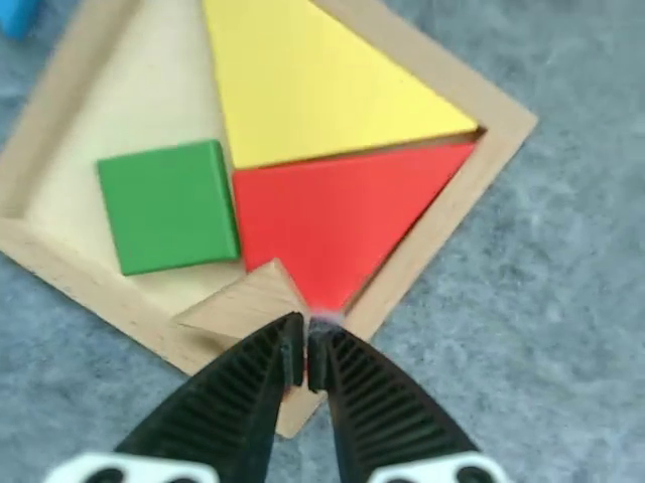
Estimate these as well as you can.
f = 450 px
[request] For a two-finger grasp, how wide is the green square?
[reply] I'd estimate 3.6 cm.
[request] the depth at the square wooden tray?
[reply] Looks like 13.4 cm.
